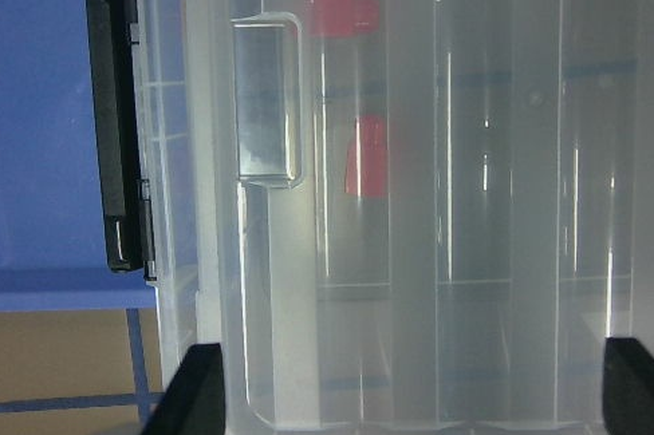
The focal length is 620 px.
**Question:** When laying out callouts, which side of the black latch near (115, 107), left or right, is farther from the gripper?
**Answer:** left

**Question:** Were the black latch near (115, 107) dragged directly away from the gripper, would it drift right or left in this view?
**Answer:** left

